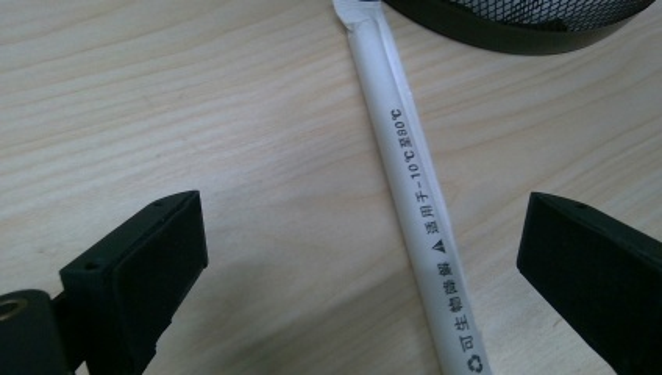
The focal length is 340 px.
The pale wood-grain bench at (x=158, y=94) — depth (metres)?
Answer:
0.135 metres.
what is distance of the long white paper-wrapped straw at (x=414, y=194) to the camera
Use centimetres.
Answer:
That's 12.0 centimetres.
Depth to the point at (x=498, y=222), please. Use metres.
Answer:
0.131 metres from the camera.
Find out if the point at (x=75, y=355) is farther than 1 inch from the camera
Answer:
Yes.
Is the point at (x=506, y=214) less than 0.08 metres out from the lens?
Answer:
No.
